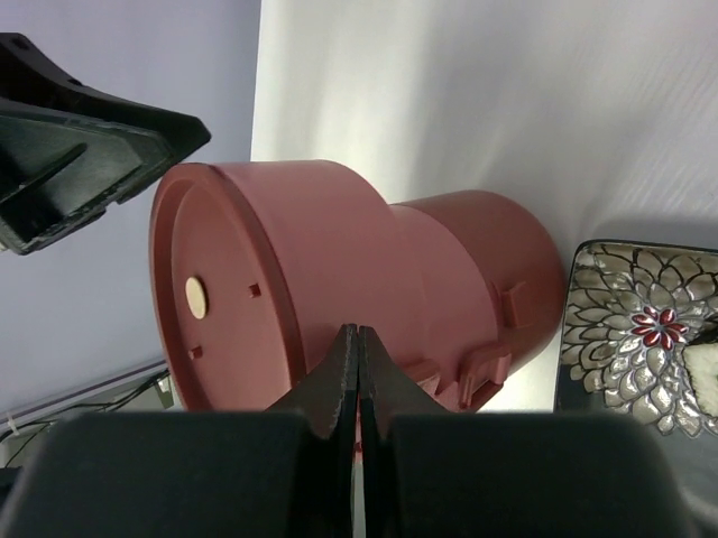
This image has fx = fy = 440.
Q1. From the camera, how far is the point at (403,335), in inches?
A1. 6.6 in

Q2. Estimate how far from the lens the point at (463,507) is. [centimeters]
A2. 3.0 cm

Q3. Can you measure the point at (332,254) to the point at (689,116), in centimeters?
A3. 21.2 cm

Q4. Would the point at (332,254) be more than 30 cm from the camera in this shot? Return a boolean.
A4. false

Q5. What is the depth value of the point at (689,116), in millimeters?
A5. 230 mm

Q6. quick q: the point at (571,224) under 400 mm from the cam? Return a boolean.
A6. true

